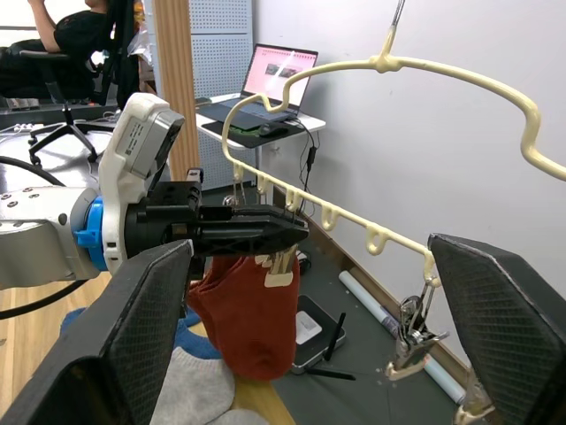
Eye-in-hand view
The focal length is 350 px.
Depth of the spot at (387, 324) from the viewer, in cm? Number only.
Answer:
118.7
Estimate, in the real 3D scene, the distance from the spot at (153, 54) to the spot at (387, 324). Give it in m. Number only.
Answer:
1.076
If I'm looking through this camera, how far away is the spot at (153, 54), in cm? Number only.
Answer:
49.4
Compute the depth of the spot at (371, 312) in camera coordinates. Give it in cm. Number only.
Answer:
125.5
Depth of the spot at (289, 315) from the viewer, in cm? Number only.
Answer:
35.8
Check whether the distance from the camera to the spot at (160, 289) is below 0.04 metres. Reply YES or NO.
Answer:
NO
